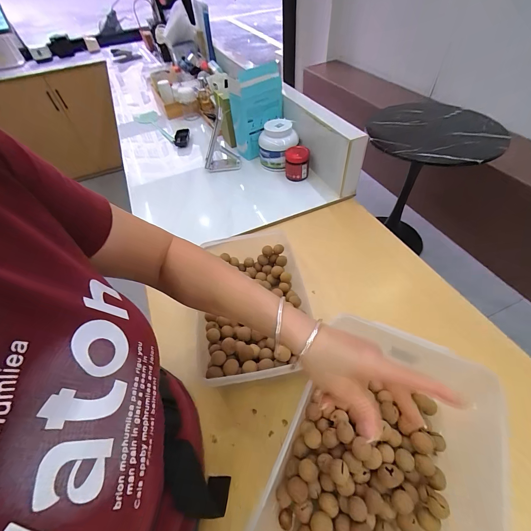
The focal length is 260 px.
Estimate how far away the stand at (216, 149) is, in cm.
79.6
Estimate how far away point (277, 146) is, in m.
0.748
